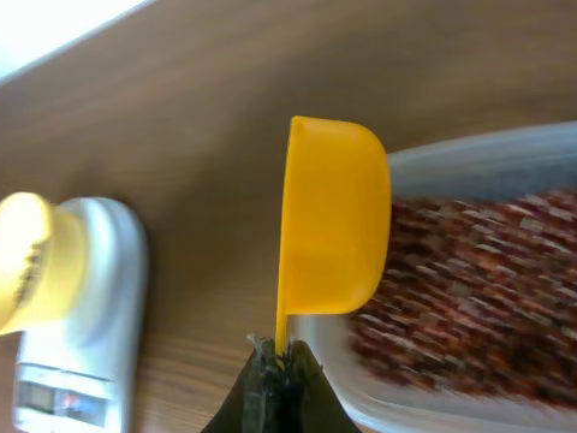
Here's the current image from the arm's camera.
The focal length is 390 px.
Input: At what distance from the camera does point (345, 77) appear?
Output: about 292 millimetres
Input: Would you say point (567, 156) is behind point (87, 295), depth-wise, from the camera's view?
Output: no
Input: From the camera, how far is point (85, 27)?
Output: about 526 millimetres
